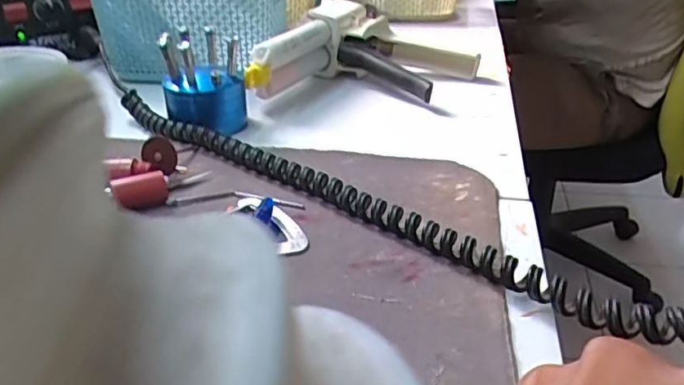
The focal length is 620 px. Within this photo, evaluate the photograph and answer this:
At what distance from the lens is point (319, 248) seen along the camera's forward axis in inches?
12.28

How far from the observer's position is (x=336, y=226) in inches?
12.98

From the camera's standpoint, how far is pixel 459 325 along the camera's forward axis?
25.8cm

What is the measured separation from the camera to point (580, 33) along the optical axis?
1.141 meters

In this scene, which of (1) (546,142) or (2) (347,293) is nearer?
(2) (347,293)

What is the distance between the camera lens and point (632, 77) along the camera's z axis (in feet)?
3.795

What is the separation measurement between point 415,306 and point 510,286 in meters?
0.044

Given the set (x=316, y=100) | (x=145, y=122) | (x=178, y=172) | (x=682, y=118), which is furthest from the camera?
(x=682, y=118)

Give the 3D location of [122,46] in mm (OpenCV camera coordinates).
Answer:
(-190, -127, 533)

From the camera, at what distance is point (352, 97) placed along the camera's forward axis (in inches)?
21.40

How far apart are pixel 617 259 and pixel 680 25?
0.641 metres

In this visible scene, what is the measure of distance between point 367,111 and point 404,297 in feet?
0.958

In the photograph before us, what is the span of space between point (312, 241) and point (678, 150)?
3.470 feet

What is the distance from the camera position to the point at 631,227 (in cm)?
166.5

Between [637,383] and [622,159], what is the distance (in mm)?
1200

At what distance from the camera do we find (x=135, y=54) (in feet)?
1.747

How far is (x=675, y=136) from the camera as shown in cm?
113.4

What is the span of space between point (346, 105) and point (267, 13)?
0.105 metres

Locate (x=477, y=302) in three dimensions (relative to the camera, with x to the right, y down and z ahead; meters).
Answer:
(0.059, 0.048, 0.270)

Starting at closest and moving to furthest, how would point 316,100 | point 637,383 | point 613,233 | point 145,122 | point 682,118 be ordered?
point 637,383
point 145,122
point 316,100
point 682,118
point 613,233

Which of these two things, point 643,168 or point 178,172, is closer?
point 178,172

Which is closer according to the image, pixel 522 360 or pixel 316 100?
pixel 522 360

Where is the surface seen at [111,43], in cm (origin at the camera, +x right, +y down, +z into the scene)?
(-20.1, -13.0, 53.6)
